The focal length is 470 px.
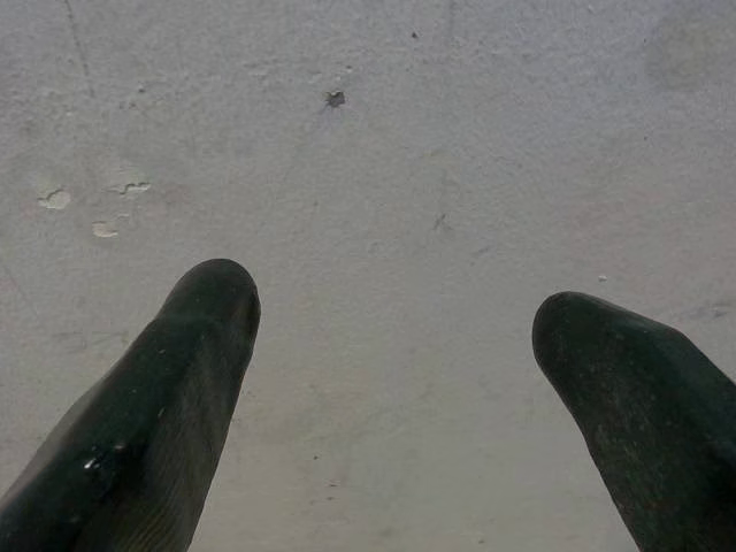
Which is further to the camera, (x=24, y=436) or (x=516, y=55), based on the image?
(x=24, y=436)

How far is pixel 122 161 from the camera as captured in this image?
0.716ft

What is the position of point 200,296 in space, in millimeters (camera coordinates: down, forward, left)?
(4, 85, 31)

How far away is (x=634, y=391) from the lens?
71mm

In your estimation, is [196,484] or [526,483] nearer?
[196,484]

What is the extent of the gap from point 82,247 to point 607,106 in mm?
267

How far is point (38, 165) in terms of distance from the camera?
0.218 metres

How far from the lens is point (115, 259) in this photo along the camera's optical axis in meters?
0.248

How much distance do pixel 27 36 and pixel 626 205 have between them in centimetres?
28.0

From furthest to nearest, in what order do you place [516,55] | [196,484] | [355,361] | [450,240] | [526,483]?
[526,483], [355,361], [450,240], [516,55], [196,484]

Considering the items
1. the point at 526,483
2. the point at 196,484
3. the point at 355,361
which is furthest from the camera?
the point at 526,483

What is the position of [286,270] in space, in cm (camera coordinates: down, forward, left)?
(-0.3, 25.6, 4.5)

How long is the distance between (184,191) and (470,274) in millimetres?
155

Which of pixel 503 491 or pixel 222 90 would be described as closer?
pixel 222 90

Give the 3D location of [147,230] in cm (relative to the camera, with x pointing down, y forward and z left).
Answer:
(-2.3, 23.9, 11.3)

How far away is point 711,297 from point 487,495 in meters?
0.229

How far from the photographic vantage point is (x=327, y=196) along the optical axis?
0.232 meters

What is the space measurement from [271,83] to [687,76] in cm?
18.3

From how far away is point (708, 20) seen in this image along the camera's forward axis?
19.5 cm

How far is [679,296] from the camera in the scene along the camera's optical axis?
0.905ft

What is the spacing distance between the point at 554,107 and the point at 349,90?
3.67 inches

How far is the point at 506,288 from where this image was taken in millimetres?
268

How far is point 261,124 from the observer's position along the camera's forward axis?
8.29 inches
